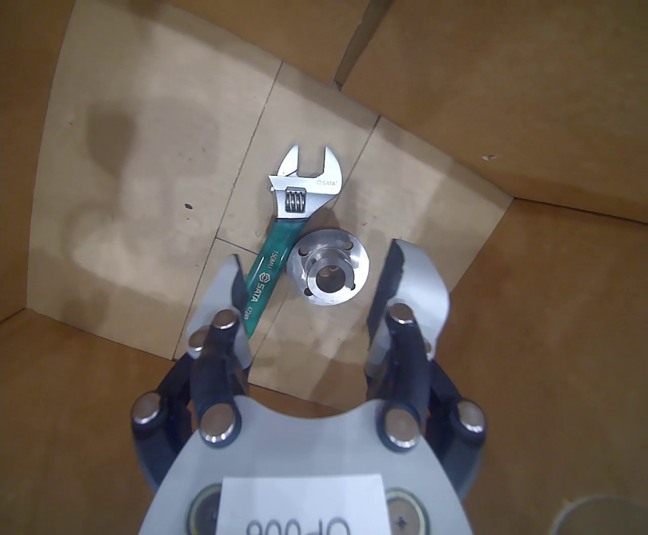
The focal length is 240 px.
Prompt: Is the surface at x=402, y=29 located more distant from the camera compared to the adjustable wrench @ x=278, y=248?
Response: Nope

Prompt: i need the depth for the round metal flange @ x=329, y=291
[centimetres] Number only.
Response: 15.8

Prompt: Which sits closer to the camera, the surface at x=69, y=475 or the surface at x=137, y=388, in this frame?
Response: surface at x=69, y=475

